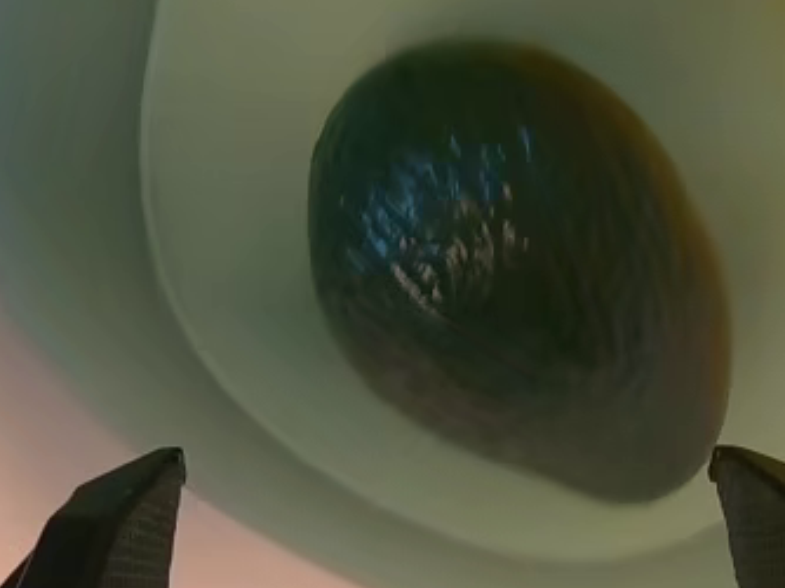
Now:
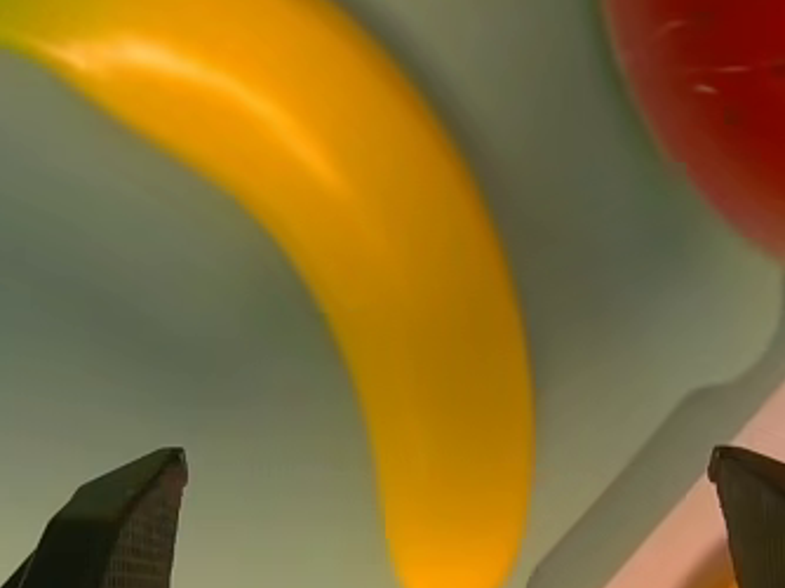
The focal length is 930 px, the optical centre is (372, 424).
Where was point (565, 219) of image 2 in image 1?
out of view
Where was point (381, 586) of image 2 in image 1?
out of view
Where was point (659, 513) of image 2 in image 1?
out of view
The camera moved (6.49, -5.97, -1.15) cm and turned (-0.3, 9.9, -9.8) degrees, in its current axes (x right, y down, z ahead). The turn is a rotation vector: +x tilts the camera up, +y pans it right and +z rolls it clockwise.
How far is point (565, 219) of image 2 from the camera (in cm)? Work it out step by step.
Same point in image 1: out of view, so can't triangulate
Depth ~ 20.6 cm
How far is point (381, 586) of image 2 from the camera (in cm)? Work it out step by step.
Same point in image 1: out of view, so can't triangulate
Depth ~ 21.7 cm
